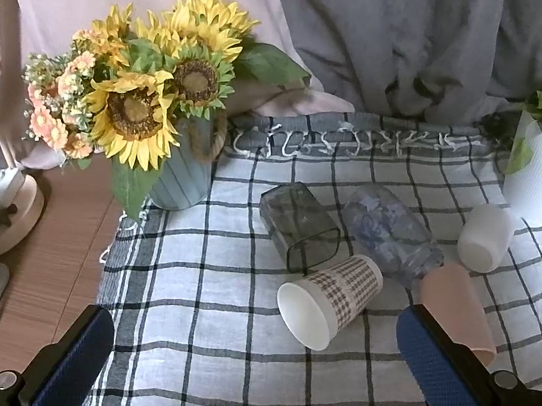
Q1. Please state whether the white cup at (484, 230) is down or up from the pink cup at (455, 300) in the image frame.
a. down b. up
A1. b

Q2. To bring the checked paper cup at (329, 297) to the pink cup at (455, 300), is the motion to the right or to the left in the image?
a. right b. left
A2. a

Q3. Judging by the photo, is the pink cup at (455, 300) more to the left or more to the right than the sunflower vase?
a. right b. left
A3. a

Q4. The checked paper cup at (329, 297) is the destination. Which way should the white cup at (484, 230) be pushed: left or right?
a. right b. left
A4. b

